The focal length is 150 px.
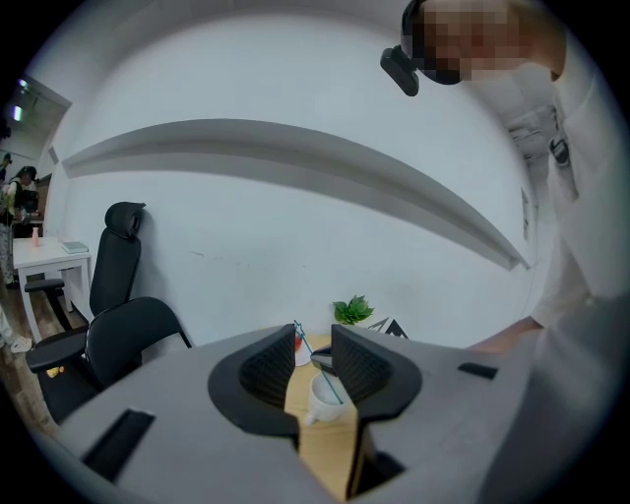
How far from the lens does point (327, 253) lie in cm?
60.6

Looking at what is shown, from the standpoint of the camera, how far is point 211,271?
55.6cm

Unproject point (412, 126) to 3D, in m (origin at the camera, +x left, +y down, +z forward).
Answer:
(-0.420, -0.540, 0.455)

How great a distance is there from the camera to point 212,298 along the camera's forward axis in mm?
563

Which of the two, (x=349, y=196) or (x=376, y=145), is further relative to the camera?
(x=349, y=196)

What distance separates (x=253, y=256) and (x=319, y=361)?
1.501ft

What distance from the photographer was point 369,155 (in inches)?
18.59

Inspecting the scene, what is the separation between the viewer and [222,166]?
531 mm

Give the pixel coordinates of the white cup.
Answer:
[320,400]

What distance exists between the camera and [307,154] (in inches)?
22.05

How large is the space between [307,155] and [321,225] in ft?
1.026

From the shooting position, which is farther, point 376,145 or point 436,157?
point 436,157

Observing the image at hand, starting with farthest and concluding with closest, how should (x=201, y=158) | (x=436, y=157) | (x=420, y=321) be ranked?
(x=420, y=321) > (x=201, y=158) > (x=436, y=157)

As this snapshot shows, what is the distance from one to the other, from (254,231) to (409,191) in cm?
73.5

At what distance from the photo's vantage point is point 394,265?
645 mm

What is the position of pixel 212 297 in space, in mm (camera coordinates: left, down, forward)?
(454, 203, 563)

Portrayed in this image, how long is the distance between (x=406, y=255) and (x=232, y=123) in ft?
3.000

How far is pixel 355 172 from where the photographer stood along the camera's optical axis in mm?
594
